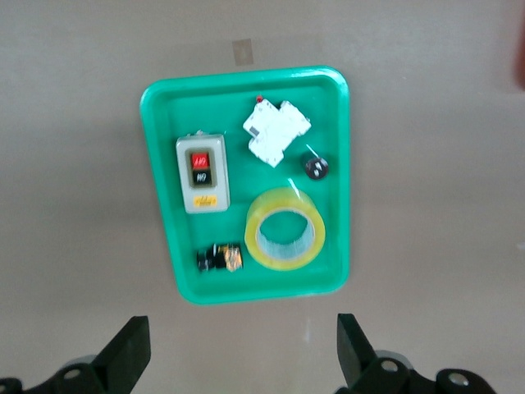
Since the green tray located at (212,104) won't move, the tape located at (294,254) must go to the left in the image to meet it.
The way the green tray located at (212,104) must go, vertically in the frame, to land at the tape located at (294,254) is down.
